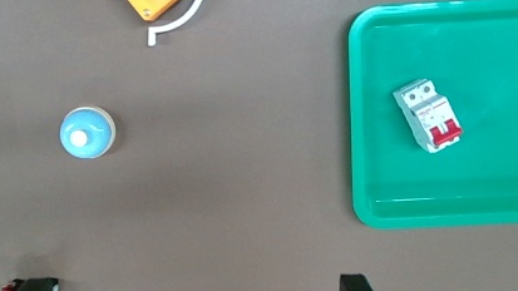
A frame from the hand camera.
**Question:** Does the white circuit breaker measure less than 2 centimetres from side to side? Reply YES or NO.
**Answer:** NO

**Question:** how long is the thing, the white circuit breaker
Give it in cm. Round it.
**Answer:** ~8 centimetres

